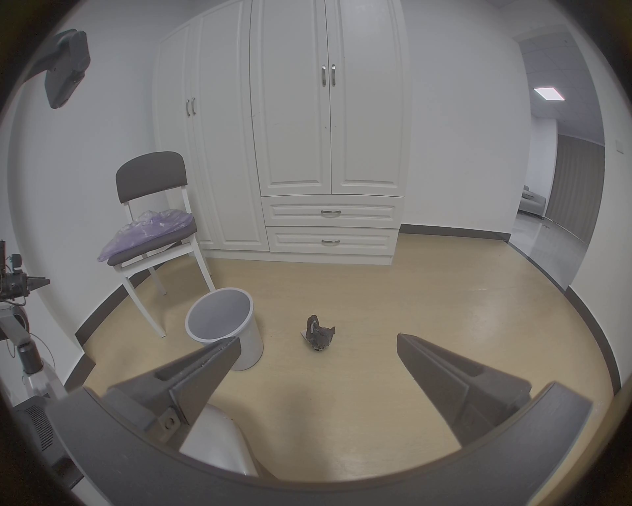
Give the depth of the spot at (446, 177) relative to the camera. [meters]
About 1.187 m.

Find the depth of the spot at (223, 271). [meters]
About 1.062 m.

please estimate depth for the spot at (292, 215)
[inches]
About 37.8 in.

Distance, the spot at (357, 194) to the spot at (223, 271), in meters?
About 0.969 m.

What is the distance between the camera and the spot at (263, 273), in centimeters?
About 104.7 cm.

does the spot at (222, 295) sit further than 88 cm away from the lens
No.

